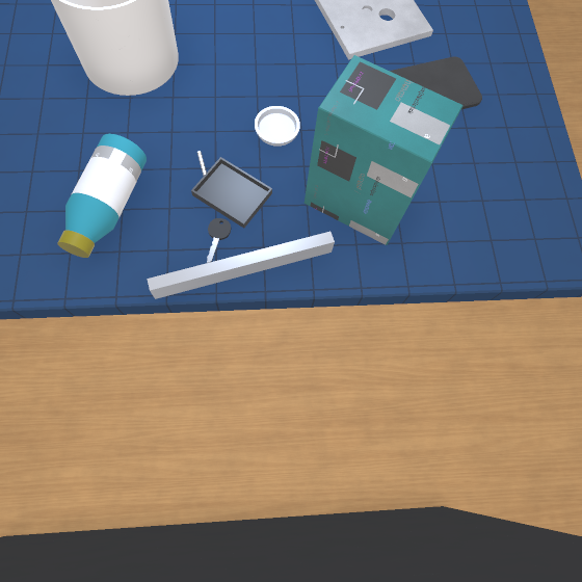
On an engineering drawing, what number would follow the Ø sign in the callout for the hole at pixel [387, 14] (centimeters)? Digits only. 2.1
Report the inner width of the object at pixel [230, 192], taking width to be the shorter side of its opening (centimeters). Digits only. 4.8
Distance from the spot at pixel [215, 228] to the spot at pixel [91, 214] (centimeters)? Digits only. 11.9
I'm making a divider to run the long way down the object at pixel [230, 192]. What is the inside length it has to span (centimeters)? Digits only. 6.4
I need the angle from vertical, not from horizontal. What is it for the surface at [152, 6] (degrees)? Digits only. 1
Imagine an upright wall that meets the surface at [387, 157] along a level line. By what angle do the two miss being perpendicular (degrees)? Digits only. 90
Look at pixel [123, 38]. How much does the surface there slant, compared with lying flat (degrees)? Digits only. 89
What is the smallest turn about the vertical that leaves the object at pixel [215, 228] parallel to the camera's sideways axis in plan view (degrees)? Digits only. 76
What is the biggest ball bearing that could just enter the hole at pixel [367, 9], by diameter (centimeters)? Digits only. 1.3
